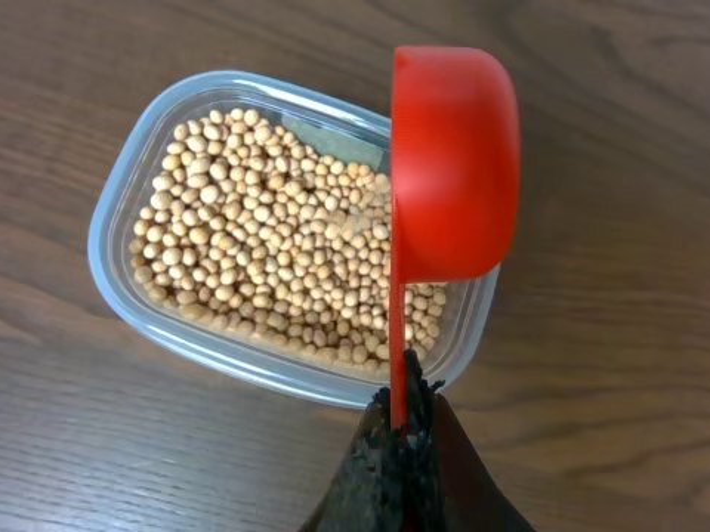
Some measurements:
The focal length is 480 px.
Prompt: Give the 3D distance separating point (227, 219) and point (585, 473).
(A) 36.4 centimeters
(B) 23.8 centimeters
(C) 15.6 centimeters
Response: (B) 23.8 centimeters

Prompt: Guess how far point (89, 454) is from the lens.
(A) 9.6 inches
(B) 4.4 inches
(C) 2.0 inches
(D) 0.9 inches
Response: (A) 9.6 inches

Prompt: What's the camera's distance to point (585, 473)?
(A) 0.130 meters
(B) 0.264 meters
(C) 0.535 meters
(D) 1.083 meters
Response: (B) 0.264 meters

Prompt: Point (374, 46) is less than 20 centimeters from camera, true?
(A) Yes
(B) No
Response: (B) No

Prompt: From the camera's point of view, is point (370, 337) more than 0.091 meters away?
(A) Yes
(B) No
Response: (A) Yes

